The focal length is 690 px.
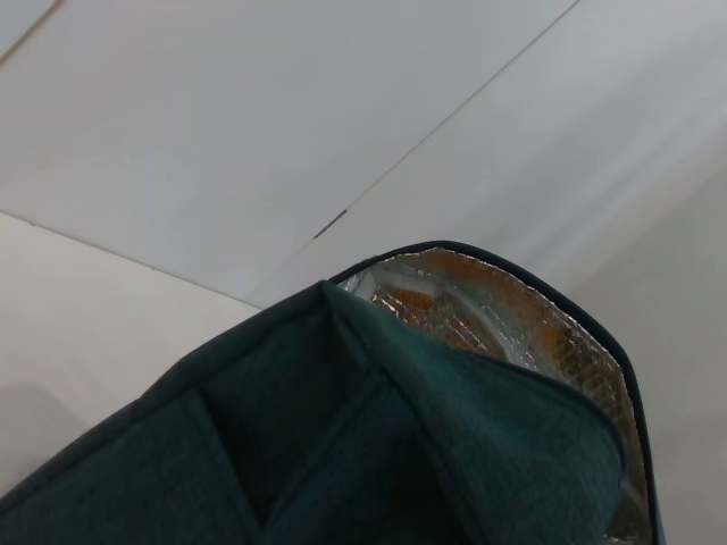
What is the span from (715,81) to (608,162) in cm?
19.5

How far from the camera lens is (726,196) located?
1.556 m

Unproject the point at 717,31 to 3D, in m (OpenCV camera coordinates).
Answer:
(0.458, -0.310, 0.884)

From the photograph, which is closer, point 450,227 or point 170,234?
point 170,234

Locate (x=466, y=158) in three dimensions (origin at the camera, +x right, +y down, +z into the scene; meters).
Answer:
(0.119, -0.127, 0.747)

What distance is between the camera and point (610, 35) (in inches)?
28.55

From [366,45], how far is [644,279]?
1267mm

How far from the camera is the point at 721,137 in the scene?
129.9 cm

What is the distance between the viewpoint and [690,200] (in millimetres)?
1565

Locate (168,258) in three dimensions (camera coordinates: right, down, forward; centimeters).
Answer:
(-15.7, -1.5, 58.1)

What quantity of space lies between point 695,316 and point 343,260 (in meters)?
1.115

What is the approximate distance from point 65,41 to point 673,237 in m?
1.487

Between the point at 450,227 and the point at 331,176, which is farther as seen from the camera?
the point at 450,227

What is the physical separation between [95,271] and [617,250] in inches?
49.93

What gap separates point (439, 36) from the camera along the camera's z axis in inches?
21.93

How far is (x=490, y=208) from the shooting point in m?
0.896

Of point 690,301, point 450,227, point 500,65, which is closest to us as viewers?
point 500,65

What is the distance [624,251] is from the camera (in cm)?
157.8

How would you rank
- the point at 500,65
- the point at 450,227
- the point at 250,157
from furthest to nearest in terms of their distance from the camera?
the point at 450,227 > the point at 500,65 > the point at 250,157

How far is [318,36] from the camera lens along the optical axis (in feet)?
1.573

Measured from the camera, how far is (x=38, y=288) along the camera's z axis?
0.432 m

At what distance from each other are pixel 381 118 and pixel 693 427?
4.234 feet

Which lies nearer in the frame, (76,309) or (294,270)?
(76,309)
